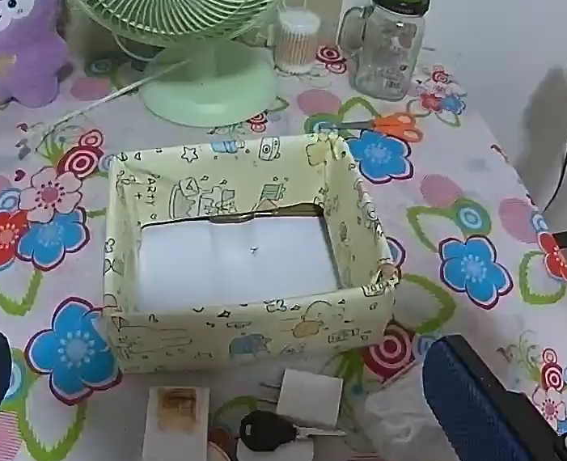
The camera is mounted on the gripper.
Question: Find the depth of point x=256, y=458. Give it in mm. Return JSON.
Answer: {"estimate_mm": 328}

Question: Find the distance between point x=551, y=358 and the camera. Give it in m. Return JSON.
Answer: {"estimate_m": 0.413}

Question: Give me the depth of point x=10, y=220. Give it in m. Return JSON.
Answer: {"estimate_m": 0.447}

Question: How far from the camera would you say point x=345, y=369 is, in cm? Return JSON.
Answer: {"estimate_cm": 39.6}

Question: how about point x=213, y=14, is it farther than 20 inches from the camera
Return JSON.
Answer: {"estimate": false}

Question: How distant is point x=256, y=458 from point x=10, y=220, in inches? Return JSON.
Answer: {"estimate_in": 13.0}

